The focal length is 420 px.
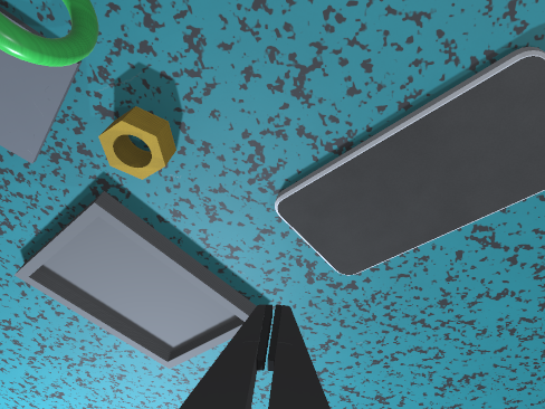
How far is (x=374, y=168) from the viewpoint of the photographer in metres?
0.222

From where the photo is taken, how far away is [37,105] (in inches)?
9.48

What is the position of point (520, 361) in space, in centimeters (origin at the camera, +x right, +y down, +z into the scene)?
(19.3, 12.1, 31.8)

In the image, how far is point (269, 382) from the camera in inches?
15.54

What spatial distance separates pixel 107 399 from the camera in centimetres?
46.5

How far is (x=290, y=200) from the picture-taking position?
0.246 meters

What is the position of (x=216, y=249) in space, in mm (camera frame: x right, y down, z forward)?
(-37, 30, 295)

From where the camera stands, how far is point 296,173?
0.243 m

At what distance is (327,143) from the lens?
0.227 meters

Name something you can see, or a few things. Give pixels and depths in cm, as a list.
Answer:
- phone [443, 165]: 21.3 cm
- tray [136, 284]: 32.9 cm
- nut [131, 153]: 24.5 cm

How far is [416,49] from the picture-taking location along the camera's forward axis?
18.7cm
